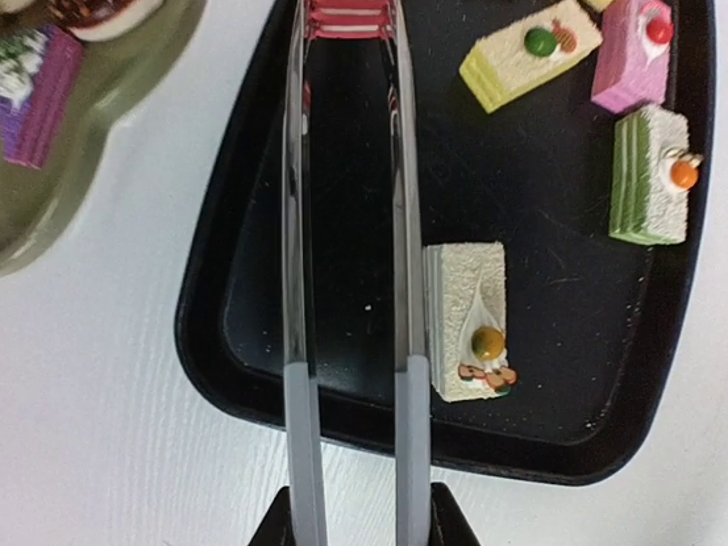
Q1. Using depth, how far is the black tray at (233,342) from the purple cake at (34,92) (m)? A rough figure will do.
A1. 0.16

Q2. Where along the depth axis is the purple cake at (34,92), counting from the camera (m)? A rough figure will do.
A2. 0.17

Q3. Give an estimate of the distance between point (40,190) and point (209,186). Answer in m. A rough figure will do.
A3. 0.11

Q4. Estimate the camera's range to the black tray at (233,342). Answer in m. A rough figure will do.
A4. 0.21

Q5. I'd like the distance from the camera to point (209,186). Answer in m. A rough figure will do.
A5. 0.18

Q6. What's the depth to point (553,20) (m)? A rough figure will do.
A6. 0.17

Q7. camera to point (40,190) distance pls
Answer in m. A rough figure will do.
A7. 0.20

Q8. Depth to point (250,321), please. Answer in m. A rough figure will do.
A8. 0.21

